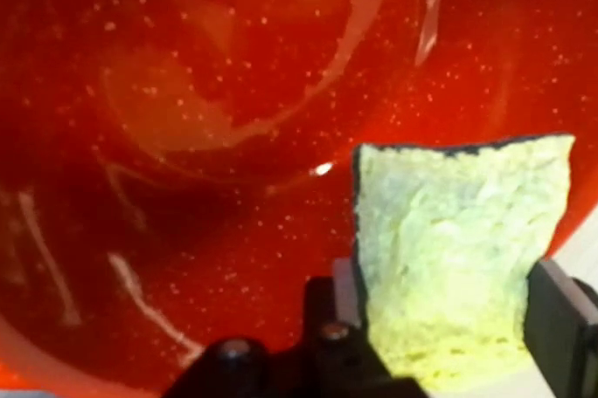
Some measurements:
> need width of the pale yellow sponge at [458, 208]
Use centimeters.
4.5 cm
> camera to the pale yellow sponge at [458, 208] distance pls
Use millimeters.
154 mm
